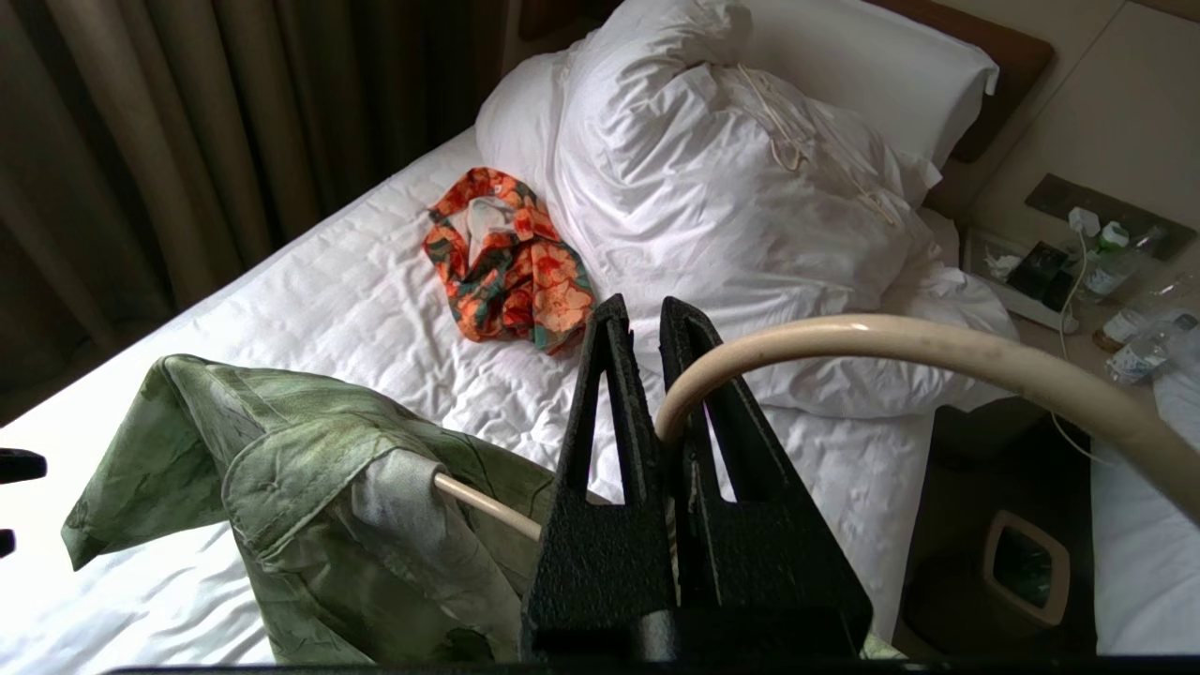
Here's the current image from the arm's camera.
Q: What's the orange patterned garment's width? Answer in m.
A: 0.230 metres
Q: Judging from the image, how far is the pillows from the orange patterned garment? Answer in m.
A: 0.830 metres
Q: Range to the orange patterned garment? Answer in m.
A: 1.024 metres
